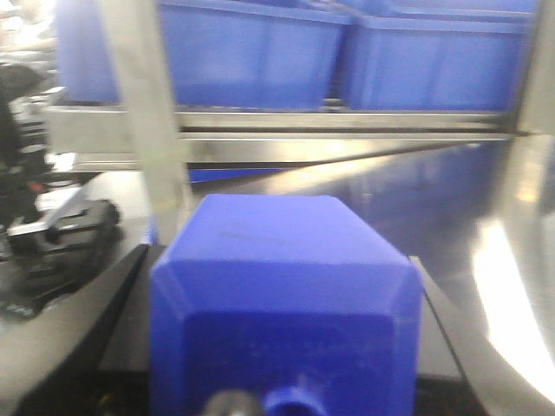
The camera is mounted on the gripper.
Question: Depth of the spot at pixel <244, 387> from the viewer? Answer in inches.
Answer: Around 2.7 in.

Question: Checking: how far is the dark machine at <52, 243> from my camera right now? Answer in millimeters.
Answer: 1546 mm, roughly.

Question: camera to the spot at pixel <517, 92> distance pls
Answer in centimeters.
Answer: Approximately 71.9 cm.

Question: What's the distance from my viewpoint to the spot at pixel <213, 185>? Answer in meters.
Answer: Maybe 0.654 m.

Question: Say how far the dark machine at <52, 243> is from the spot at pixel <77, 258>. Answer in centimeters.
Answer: That's roughly 14.9 cm.

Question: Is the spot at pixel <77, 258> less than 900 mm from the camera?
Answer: no

